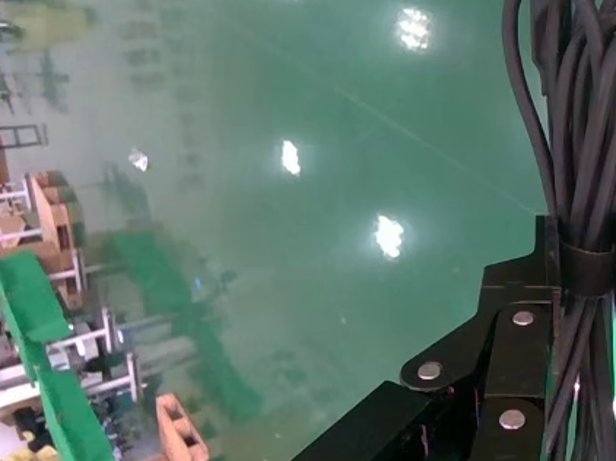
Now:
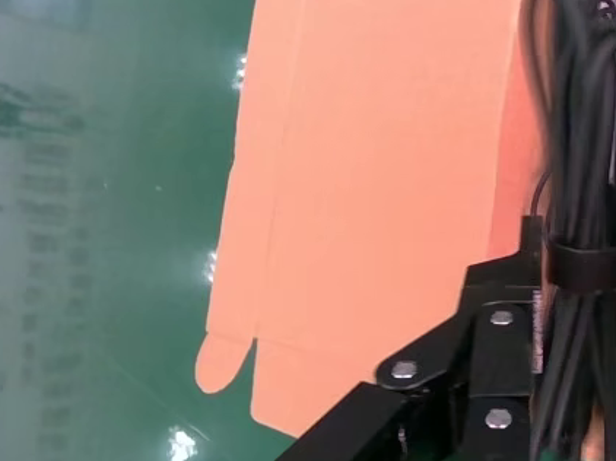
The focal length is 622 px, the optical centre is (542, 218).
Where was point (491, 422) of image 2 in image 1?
on the gripper
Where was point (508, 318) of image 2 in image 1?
on the gripper
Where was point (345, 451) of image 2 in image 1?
on the gripper
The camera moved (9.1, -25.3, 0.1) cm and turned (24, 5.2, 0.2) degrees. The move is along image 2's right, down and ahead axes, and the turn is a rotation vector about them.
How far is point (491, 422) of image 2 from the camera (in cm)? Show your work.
Same point in image 1: it moves with the camera, so can't triangulate
Depth by eye ≈ 9.1 cm
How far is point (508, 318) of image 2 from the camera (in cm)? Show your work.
Same point in image 1: it moves with the camera, so can't triangulate
Depth by eye ≈ 11.6 cm
